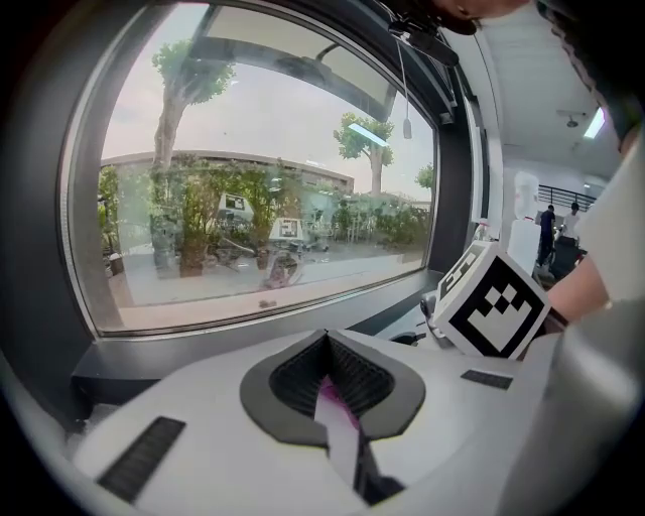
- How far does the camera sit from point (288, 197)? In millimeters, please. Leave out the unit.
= 217
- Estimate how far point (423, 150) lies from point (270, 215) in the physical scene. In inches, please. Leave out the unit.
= 21
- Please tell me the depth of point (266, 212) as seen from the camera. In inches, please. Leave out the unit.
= 8
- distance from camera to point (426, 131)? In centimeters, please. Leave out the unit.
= 37
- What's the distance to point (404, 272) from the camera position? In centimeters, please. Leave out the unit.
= 45
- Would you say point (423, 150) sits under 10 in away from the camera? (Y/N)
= N.
